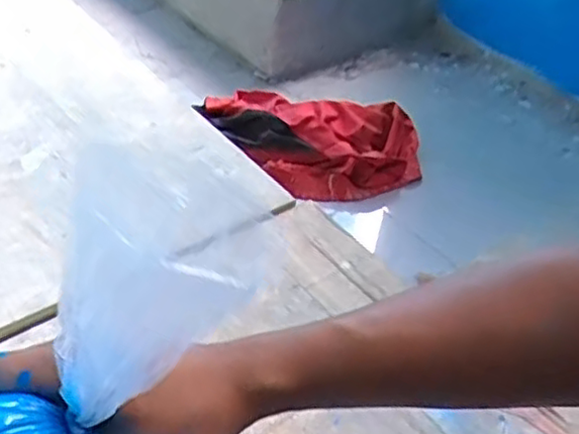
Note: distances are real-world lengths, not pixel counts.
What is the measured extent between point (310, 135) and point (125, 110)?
0.940ft

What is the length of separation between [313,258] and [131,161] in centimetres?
28.1

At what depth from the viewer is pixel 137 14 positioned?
1.48 m

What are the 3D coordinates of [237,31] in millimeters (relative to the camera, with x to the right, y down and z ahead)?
(-106, -382, 1423)

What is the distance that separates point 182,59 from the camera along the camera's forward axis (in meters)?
1.34

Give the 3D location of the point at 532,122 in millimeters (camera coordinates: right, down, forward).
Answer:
(444, -173, 1269)

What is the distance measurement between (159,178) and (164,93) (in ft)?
0.69

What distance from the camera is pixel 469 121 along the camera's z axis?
1269 mm

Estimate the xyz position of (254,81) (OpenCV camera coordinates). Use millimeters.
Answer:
(-69, -263, 1338)

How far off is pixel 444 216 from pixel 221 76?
0.53 m

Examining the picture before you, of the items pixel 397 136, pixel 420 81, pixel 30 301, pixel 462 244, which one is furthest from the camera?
pixel 420 81

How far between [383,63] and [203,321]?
80.9cm

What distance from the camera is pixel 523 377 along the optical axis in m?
0.37

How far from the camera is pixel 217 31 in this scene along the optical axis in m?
1.46

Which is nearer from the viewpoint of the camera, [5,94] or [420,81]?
[5,94]

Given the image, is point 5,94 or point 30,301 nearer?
point 30,301

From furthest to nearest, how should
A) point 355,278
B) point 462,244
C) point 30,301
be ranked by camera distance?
point 462,244 > point 355,278 > point 30,301

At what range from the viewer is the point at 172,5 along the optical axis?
4.967ft

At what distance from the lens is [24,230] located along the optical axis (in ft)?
2.76

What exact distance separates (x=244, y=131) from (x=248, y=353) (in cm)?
79.3

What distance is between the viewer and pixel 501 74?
1.40 m

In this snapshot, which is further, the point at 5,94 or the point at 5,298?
the point at 5,94

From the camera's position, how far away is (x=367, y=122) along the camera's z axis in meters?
1.15
